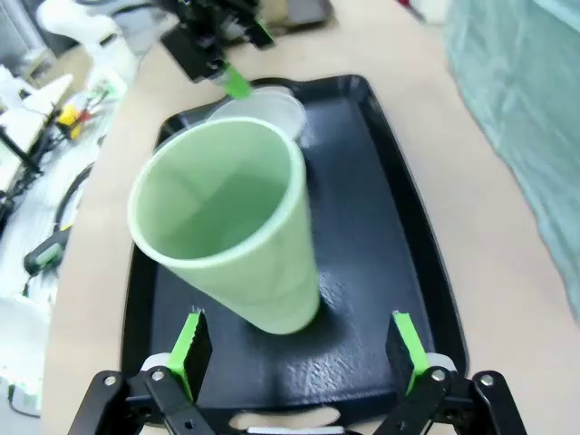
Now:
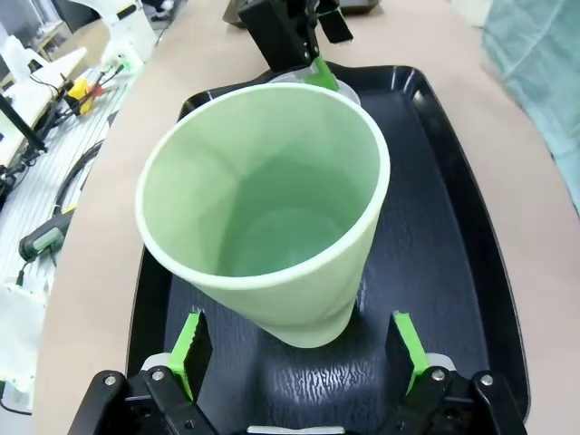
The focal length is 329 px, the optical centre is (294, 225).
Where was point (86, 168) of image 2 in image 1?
[80, 188]
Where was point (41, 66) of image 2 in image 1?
[30, 94]
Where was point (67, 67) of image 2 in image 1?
[56, 95]
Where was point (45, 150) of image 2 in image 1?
[41, 174]
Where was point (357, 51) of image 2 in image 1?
[311, 63]
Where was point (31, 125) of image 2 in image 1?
[26, 151]
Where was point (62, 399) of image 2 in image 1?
[68, 384]
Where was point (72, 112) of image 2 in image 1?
[64, 137]
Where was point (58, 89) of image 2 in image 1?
[48, 115]
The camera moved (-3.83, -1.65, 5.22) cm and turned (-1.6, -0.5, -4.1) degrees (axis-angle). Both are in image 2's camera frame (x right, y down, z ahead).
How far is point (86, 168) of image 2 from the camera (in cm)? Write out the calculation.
Same point in image 1: (80, 188)
Lens distortion: too large to triangulate
Depth: about 61.2 cm
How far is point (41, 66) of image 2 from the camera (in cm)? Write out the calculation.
Same point in image 1: (30, 94)
Lens distortion: too large to triangulate
Depth: about 98.5 cm
